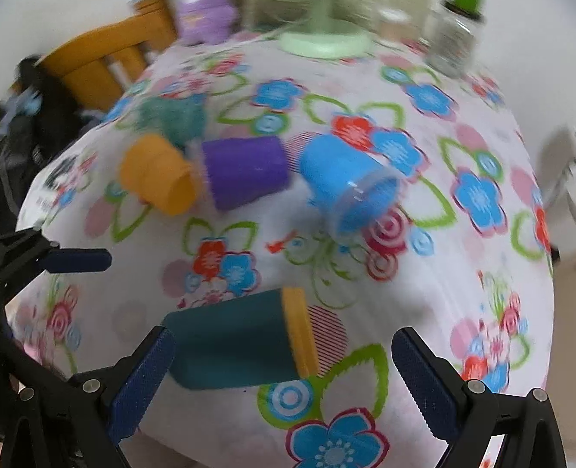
Relative to the camera, point <61, 295> sits at a depth of 23.9 centimetres.
Of point <475, 103> and point <161, 430>, the more remote from the camera is point <475, 103>.
Judging by eye, point <177, 208> is 24.8 centimetres from the camera.
From the camera's viewpoint, the farther of point <404, 387> and point <123, 281> is point <123, 281>.
